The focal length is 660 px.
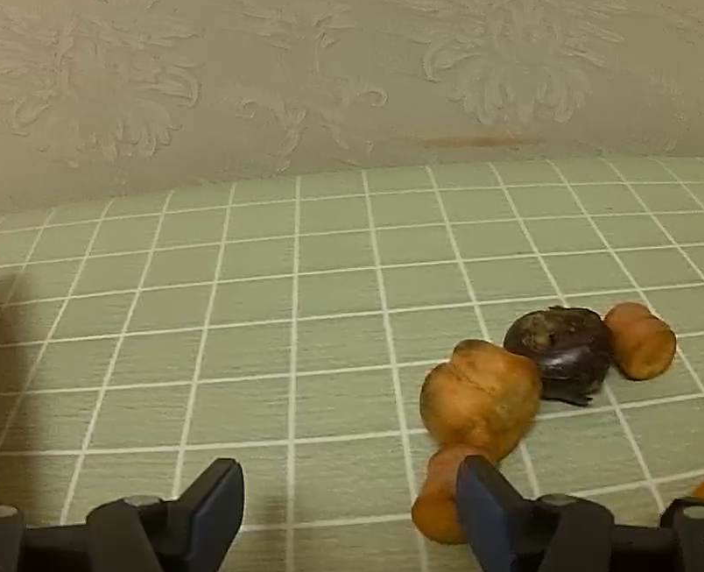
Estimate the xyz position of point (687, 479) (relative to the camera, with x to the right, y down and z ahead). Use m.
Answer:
(0.106, 0.060, 0.180)

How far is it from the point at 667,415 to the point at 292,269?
17.4cm

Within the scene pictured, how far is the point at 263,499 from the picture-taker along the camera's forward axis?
0.623 feet

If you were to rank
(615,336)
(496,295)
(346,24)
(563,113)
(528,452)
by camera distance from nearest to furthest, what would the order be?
(528,452), (615,336), (496,295), (346,24), (563,113)

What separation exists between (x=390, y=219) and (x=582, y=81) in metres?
0.17

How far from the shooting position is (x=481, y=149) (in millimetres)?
404

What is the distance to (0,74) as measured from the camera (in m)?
0.35

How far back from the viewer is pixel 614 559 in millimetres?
86

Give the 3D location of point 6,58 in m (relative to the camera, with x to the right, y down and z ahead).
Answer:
(-0.214, -0.144, 0.348)

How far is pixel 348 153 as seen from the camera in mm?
402

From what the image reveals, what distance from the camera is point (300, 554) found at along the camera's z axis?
172mm

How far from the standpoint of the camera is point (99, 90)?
36.7cm

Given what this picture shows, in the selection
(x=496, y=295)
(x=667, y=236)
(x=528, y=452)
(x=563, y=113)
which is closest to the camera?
(x=528, y=452)

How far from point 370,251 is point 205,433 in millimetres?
126

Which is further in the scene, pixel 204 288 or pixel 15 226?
pixel 15 226

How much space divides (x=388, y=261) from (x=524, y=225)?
7.4cm

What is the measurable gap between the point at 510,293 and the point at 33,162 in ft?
1.01

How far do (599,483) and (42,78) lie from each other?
1.218 ft

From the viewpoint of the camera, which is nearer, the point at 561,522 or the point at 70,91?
the point at 561,522

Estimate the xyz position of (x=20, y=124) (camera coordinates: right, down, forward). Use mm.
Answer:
(-212, -105, 371)

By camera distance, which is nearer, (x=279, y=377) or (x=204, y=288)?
(x=279, y=377)

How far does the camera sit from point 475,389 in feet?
0.60

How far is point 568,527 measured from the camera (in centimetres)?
8.9
